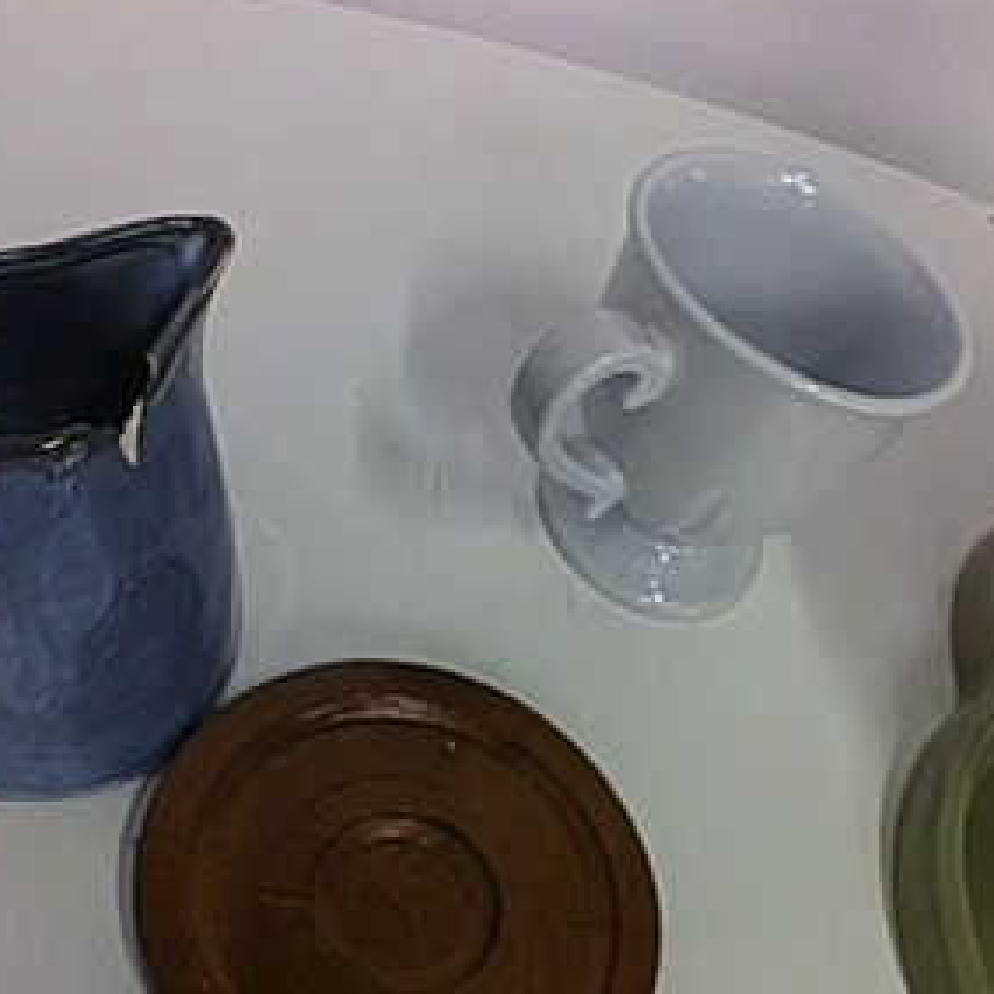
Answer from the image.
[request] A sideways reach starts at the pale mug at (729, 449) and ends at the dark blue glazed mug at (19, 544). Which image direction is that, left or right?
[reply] Left.
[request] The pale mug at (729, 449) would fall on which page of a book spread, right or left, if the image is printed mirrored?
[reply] Left.
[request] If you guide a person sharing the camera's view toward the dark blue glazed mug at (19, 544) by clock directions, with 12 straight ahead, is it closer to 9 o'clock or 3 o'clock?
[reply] 9 o'clock.
